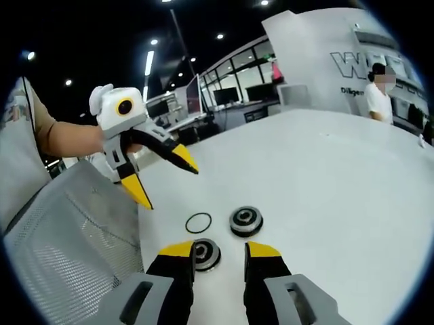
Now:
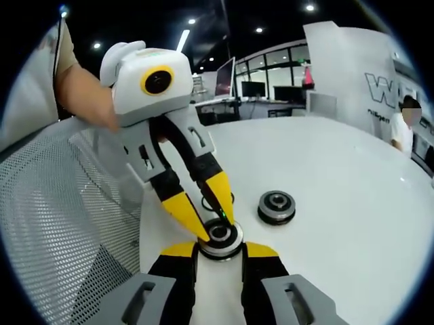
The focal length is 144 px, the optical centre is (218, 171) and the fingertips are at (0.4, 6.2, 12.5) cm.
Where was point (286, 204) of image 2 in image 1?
[252, 217]
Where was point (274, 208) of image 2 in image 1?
[243, 223]
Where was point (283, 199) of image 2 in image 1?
[249, 213]
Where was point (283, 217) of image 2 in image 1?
[252, 228]
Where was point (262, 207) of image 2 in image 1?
[232, 224]
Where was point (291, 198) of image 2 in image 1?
[257, 211]
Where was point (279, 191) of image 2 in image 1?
[246, 207]
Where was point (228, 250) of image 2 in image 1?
[208, 263]
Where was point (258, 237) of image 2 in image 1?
[234, 248]
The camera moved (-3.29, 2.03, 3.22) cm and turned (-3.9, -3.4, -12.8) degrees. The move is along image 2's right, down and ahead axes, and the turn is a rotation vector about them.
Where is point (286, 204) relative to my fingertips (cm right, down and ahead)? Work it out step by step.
Match in image 1: (252, 217)
Lens distortion: too large to triangulate
Estimated depth ≈ 14.0 cm
Right of the camera ≈ 7.3 cm
Down from the camera ≈ 3.6 cm
Offset = (right, down, depth) − fingertips = (7.3, 3.6, 14.0) − (0.4, 6.2, 12.5) = (6.9, -2.6, 1.5) cm
If I closed now, would that point be between the fingertips? no
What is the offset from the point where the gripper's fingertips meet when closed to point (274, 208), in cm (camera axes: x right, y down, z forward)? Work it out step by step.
Match in image 1: (243, 223)
Lens distortion: too large to triangulate
Estimated depth ≈ 13.9 cm
Right of the camera ≈ 5.9 cm
Down from the camera ≈ 3.8 cm
Offset = (right, down, depth) − fingertips = (5.9, 3.8, 13.9) − (0.4, 6.2, 12.5) = (5.5, -2.4, 1.4) cm
If I closed now, would that point be between the fingertips? no
